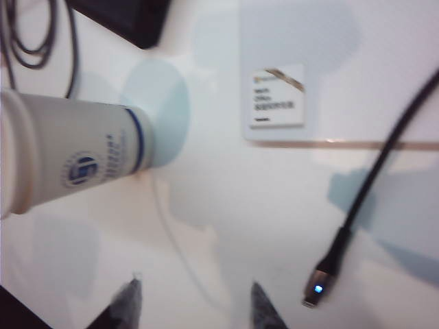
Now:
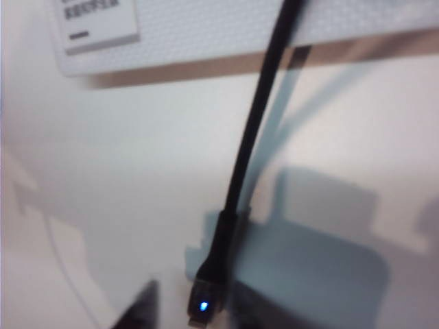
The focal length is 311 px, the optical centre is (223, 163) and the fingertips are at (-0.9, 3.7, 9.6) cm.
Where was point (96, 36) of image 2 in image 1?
[274, 122]
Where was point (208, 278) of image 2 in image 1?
[324, 270]
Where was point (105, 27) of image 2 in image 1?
[282, 118]
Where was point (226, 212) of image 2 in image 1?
[344, 228]
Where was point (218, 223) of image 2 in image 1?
[339, 233]
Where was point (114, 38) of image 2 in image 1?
[287, 124]
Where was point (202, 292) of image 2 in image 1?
[317, 279]
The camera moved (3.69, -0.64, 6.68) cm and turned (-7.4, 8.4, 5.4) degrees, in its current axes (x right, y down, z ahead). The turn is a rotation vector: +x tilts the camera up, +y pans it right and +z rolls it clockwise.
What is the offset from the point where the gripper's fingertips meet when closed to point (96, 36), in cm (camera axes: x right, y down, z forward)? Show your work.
In image 1: (274, 122)
Lens distortion: small
With the camera's turn undone = (274, 122) rotated by (7.4, -8.4, -5.4) degrees = (223, 78)
Shift in x = 223 − 96 = 127 px
Pixels from centre = 223 − 223 = 0 px
Depth = (focal length × move right − pixels from centre × move ahead) ÷ shift = (311 × 3.69 − 0 × 6.68) ÷ 127 = (1147.59 − 0) ÷ 127 = 1147.59 ÷ 127 = 9.0 cm
Right of the camera = (x − centre x) × depth ÷ focal length = (96 − 223) × 9.0 ÷ 311 = -3.7 cm
Down from the camera = (y − centre y) × depth ÷ focal length = (36 − 163) × 9.0 ÷ 311 = -3.7 cm
Offset = (right, down, depth) − fingertips = (-3.7, -3.7, 9.0) − (-0.9, 3.7, 9.6) = (-2.8, -7.4, -0.6) cm
Between the fingers? no
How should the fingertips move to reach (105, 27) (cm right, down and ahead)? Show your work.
In image 1: (282, 118)
Lens distortion: small
With the camera's turn undone = (282, 118) rotated by (7.4, -8.4, -5.4) degrees = (230, 74)
Shift in x = 230 − 105 = 125 px
Pixels from centre = 230 − 223 = 7 px
Depth = (focal length × move right − pixels from centre × move ahead) ÷ shift = (311 × 3.69 − 7 × 6.68) ÷ 125 = (1147.59 − 46.76) ÷ 125 = 1100.83 ÷ 125 = 8.8 cm
Right of the camera = (x − centre x) × depth ÷ focal length = (105 − 223) × 8.8 ÷ 311 = -3.3 cm
Down from the camera = (y − centre y) × depth ÷ focal length = (27 − 163) × 8.8 ÷ 311 = -3.8 cm
Offset = (right, down, depth) − fingertips = (-3.3, -3.8, 8.8) − (-0.9, 3.7, 9.6) = (-2.4, -7.5, -0.8) cm
Between the fingers? no
